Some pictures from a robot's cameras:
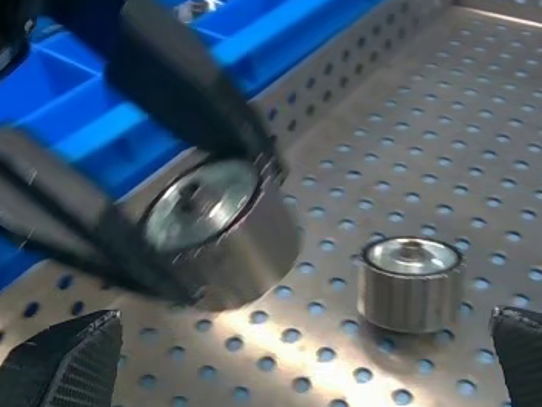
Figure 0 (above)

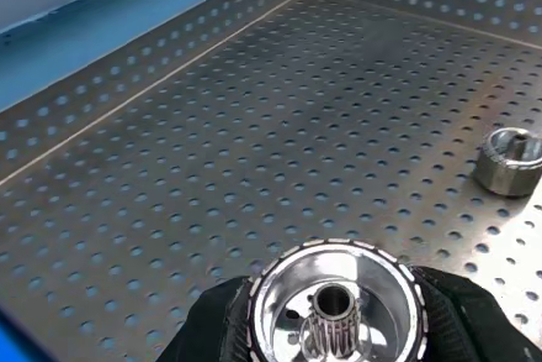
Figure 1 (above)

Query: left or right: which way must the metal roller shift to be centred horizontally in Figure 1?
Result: Left.
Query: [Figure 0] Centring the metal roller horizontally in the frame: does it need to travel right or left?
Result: Left.
